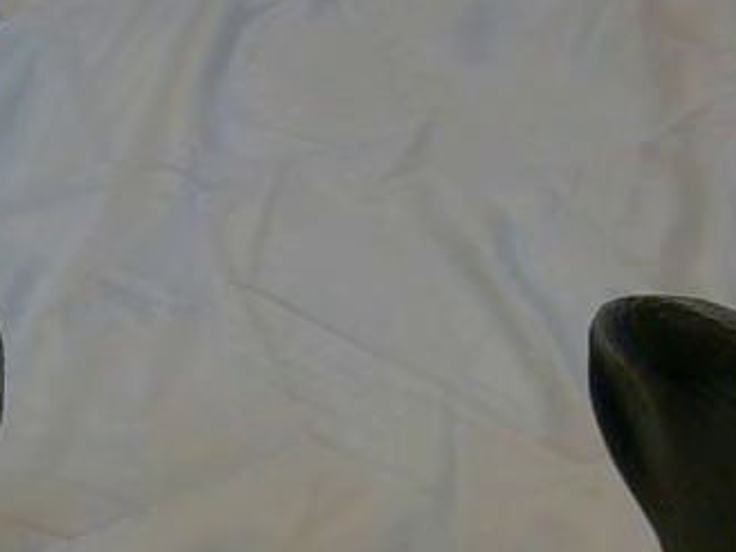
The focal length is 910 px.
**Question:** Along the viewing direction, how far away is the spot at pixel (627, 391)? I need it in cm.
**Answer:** 10.2 centimeters

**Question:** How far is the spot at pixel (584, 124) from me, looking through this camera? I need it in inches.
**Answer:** 11.9 inches

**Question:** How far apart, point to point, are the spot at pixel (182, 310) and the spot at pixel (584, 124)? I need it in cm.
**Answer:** 14.6 centimeters

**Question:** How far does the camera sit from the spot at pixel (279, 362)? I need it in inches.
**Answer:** 8.9 inches

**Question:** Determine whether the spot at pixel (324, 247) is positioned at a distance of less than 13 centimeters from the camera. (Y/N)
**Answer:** N

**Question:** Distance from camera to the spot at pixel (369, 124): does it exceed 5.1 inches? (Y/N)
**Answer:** Y

